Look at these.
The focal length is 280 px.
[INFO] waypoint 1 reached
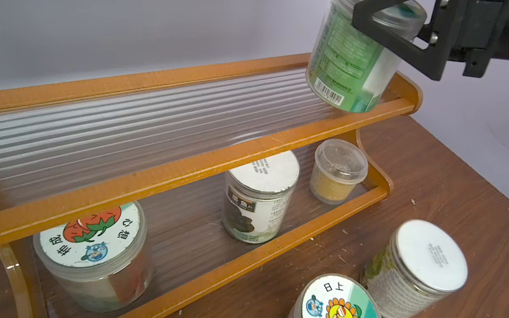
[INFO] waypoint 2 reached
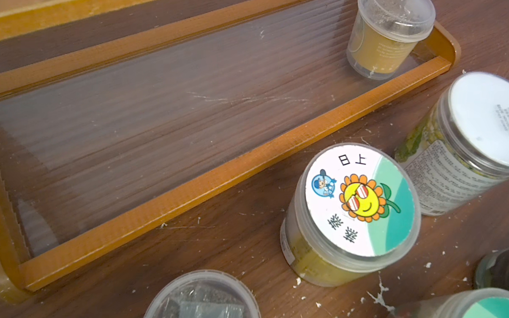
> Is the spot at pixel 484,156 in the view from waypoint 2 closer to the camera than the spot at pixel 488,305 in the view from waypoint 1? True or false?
True.
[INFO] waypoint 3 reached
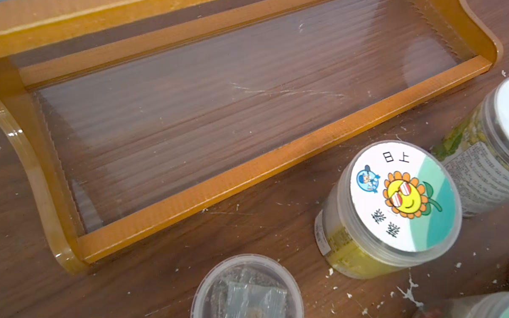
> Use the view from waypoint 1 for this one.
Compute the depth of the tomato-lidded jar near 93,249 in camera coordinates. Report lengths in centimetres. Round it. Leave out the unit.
24
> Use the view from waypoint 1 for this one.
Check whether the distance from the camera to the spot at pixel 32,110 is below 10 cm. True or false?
False.
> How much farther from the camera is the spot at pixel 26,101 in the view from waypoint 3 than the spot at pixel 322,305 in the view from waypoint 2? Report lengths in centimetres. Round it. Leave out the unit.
4
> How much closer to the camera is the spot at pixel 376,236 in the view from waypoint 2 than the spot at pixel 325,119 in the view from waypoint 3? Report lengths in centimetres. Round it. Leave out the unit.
14
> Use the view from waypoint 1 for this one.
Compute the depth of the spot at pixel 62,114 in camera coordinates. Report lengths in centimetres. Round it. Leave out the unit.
27
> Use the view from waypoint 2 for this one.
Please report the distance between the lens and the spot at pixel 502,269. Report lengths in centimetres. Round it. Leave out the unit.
23
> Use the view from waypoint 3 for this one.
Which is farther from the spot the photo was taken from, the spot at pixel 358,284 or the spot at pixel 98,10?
spot at pixel 358,284
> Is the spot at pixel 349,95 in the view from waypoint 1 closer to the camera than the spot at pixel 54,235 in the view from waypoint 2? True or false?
False.
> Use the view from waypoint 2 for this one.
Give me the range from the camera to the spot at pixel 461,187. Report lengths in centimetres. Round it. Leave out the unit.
22
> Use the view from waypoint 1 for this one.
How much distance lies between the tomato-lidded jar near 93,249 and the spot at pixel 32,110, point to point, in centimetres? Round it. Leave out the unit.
12
